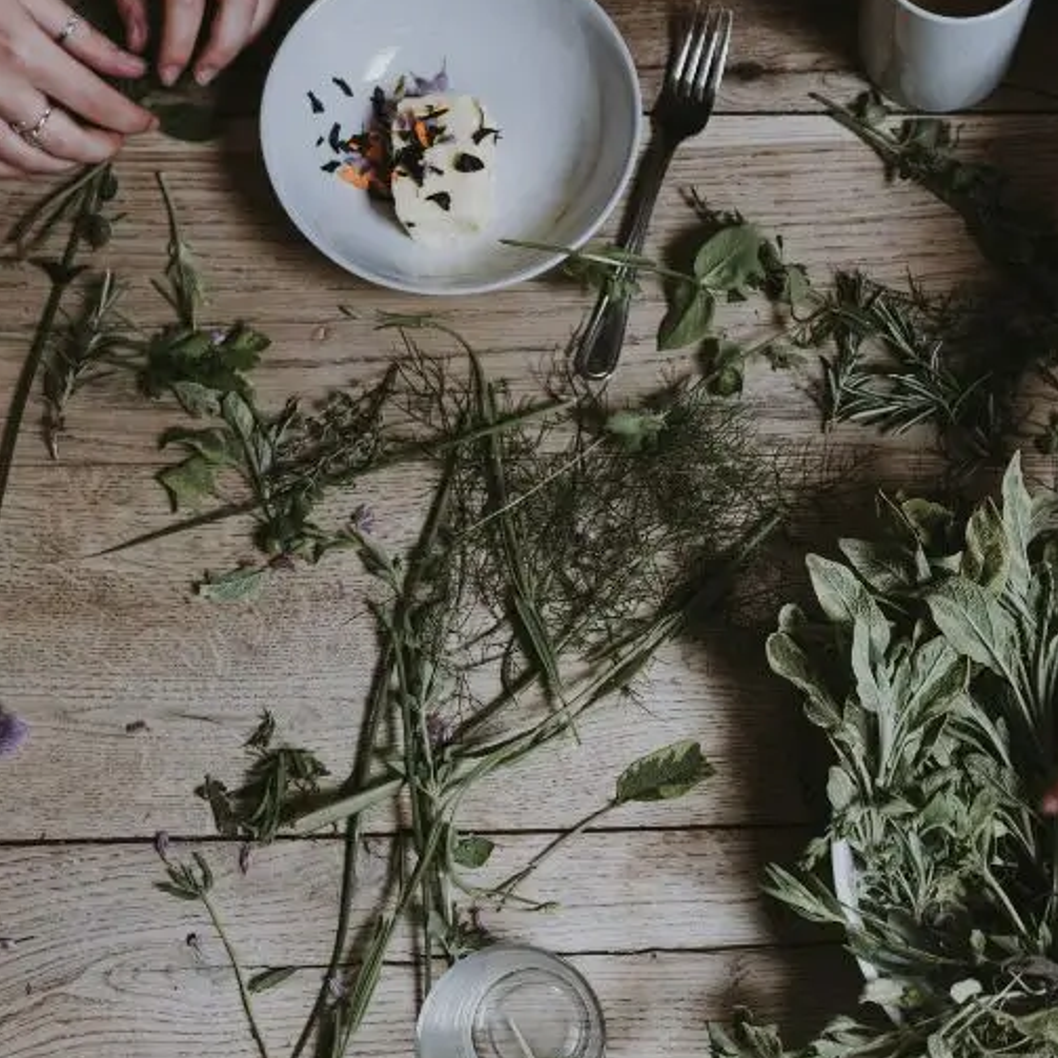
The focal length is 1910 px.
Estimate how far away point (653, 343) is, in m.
0.963
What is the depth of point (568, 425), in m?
0.957
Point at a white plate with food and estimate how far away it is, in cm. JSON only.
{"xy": [453, 118], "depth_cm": 96.0}
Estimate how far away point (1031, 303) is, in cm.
96.8
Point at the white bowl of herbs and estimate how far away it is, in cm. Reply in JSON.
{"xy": [1029, 892], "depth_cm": 87.8}
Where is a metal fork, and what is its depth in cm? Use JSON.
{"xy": [650, 173], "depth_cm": 97.1}
